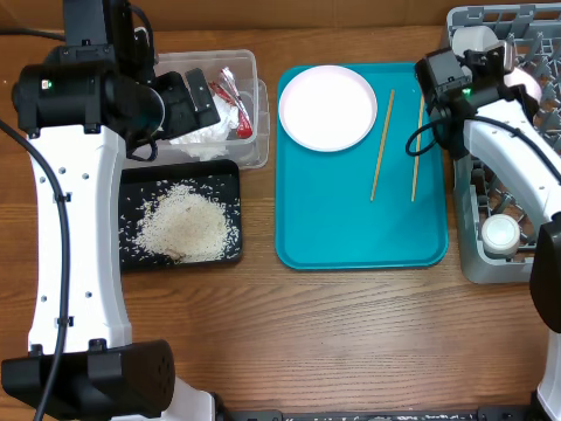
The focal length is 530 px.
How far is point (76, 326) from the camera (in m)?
0.399
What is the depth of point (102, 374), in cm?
39.1
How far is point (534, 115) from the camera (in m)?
0.808
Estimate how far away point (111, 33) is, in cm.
49.9
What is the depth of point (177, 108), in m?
0.609
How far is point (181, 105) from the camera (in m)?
0.609
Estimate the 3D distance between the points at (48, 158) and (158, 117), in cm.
17.0
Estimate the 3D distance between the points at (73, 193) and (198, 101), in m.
0.245
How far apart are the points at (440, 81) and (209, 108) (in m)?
0.291
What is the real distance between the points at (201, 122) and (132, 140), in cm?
8.1
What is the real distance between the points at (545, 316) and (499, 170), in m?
0.161
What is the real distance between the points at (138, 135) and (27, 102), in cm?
14.8
